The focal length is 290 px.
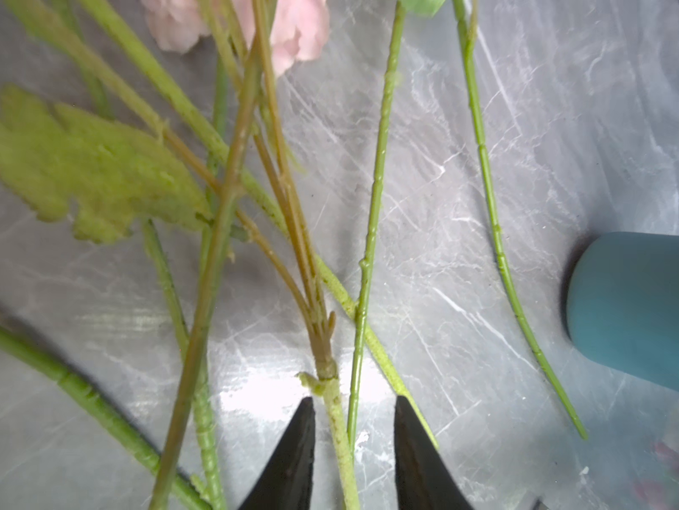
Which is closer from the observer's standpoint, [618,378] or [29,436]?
[29,436]

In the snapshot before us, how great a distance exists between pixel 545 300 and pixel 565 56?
0.17 m

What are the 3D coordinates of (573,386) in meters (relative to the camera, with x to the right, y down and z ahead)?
(0.201, 0.105, 0.234)

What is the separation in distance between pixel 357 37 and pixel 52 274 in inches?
6.30

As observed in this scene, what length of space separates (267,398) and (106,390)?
64 mm

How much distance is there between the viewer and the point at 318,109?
0.14 metres

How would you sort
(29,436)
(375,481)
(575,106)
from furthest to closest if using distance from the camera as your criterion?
(575,106)
(375,481)
(29,436)

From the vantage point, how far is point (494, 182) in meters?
0.18

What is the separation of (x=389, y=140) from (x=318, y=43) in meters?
0.06

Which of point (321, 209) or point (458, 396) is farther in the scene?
point (458, 396)

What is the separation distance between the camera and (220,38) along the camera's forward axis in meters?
0.09

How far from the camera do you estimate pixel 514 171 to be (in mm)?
185

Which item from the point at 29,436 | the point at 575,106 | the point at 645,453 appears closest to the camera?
the point at 29,436

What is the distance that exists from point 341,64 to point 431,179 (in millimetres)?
74

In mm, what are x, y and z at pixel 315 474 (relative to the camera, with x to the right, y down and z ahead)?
(-5, 45, 64)

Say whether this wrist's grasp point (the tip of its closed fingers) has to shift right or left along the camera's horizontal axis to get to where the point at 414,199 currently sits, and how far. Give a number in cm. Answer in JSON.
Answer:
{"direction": "right", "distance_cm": 3.9}

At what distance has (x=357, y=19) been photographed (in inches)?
5.46

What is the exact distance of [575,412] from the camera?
227 mm

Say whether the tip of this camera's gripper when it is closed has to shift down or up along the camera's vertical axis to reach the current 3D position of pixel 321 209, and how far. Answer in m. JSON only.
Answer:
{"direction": "up", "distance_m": 0.071}

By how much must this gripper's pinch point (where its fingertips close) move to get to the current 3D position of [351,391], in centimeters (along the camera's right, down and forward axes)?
(0.2, 1.9, 6.0)

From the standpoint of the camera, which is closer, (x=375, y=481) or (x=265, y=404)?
(x=265, y=404)

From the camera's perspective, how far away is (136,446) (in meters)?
0.12

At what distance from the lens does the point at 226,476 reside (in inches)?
5.59

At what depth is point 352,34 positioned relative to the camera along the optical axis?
139 mm

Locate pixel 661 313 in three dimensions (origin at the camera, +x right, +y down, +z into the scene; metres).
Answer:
(0.194, 0.033, 0.161)

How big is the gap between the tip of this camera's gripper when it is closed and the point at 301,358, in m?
0.06

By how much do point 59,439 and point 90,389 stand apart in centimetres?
2.1
